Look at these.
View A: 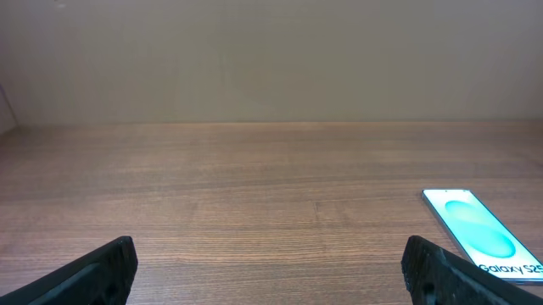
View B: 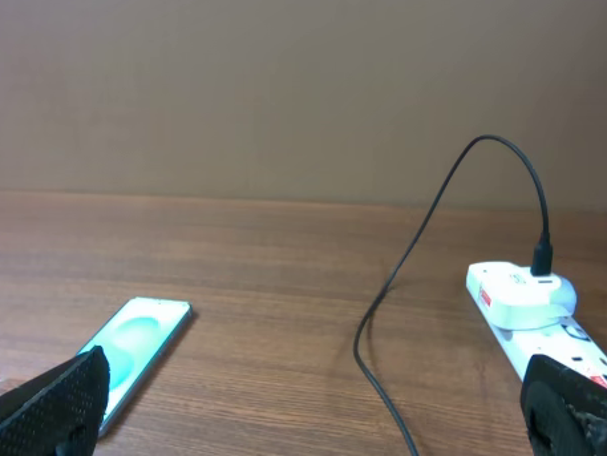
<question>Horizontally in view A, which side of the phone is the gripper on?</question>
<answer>Left.</answer>
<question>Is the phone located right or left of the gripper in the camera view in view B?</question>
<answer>Left.</answer>
